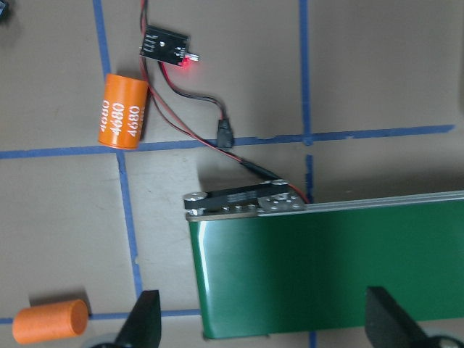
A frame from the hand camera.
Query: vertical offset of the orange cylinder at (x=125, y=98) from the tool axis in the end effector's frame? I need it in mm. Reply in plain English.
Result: The up/down offset of the orange cylinder at (x=125, y=98) from the tool axis, in the tool frame, is 117 millimetres up.
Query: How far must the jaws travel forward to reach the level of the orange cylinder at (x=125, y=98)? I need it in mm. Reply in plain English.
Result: In the pointing direction, the distance still to close between the jaws and the orange cylinder at (x=125, y=98) is 213 millimetres.
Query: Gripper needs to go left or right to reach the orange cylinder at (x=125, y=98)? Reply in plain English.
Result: Relative to the gripper, the orange cylinder at (x=125, y=98) is on the left.
